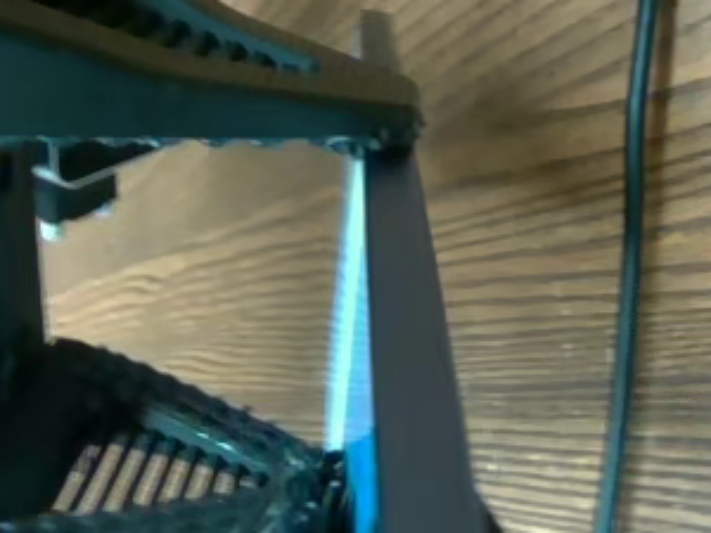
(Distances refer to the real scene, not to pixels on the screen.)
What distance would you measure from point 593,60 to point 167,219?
254mm

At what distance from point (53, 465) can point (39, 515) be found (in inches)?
0.45

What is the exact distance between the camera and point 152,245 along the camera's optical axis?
0.404 meters

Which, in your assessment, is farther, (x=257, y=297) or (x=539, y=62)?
(x=257, y=297)

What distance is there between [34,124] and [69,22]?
0.013 metres

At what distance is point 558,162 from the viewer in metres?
0.200

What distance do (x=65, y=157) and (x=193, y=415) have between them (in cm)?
6.8

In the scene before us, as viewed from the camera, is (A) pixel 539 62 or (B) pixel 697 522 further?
(A) pixel 539 62

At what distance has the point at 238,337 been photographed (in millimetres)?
342

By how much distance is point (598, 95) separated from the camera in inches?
7.41

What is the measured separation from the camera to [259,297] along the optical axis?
12.76 inches

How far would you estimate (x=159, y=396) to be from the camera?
0.174m

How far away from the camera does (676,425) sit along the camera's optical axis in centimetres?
18.1

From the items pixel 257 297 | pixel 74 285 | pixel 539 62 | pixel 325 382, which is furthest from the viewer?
pixel 74 285

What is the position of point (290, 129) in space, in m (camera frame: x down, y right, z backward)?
(-0.018, -0.009, -0.102)

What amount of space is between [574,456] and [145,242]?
0.898 feet

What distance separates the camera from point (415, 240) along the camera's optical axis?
0.325 feet

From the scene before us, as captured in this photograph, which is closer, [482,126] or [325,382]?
[482,126]

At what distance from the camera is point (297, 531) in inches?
2.88

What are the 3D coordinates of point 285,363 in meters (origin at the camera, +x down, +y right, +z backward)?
(0.038, -0.028, -0.313)

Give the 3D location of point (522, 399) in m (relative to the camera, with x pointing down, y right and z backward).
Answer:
(0.037, 0.047, -0.218)

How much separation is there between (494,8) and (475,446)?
0.129 metres

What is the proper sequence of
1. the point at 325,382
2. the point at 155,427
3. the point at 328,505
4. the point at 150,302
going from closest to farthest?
the point at 328,505, the point at 155,427, the point at 325,382, the point at 150,302
